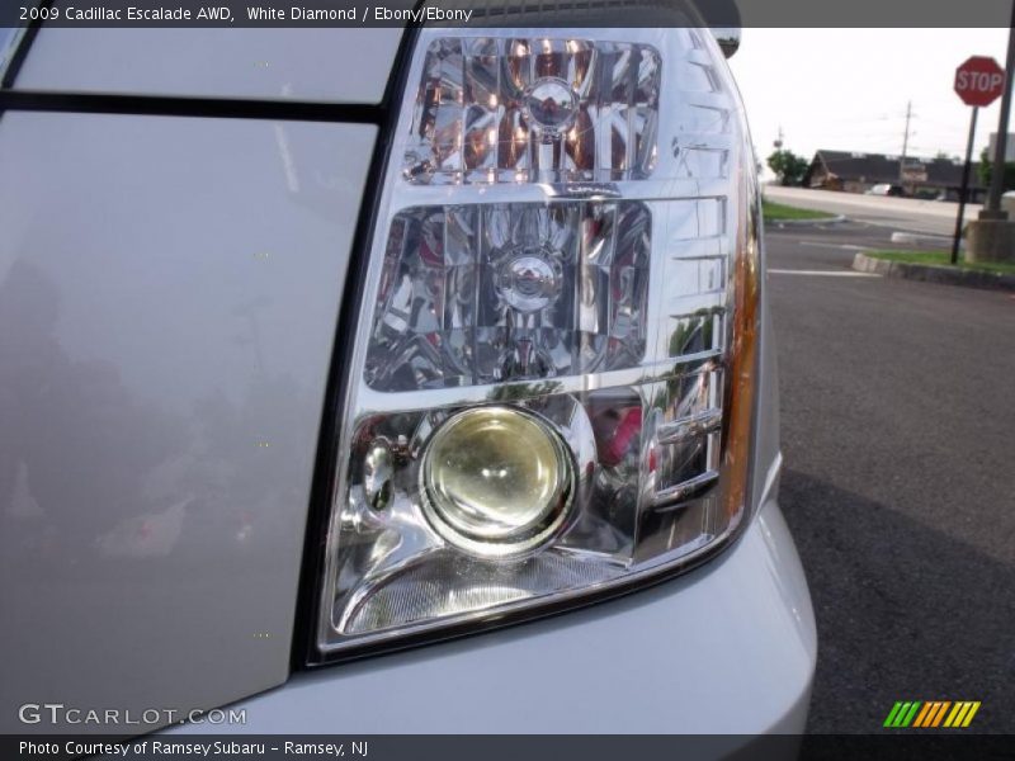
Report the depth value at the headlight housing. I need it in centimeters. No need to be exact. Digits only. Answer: 79
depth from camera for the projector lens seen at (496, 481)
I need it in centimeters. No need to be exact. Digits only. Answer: 80
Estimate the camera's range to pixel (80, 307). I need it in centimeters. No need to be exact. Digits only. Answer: 78
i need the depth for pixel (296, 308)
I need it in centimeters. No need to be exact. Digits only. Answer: 78
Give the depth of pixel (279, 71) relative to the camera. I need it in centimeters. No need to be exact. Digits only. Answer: 79
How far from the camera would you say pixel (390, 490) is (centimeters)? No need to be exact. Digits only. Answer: 80
